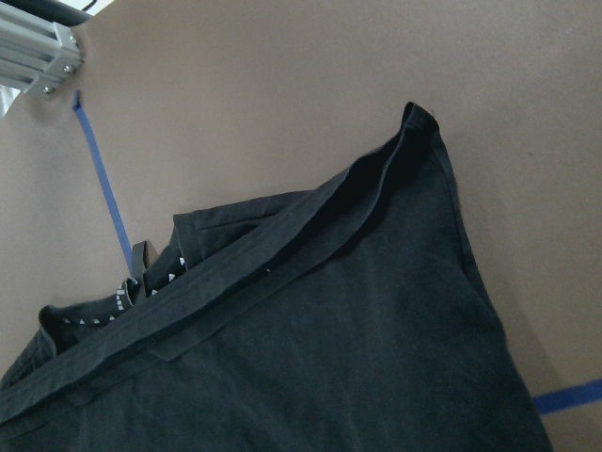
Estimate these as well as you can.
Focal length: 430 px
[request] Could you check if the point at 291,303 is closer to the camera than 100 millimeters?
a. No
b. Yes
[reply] a
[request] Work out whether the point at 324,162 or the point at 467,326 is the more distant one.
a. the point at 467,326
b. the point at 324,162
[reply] b
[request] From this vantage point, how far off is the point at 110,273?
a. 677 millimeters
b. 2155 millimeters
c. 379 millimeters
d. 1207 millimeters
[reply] c
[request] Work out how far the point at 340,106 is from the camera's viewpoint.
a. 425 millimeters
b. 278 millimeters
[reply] b
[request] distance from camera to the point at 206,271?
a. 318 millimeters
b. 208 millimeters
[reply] a
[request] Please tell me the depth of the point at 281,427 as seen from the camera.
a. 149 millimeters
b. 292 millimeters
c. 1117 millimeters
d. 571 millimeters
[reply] b
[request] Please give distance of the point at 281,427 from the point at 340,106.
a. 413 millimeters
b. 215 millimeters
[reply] b
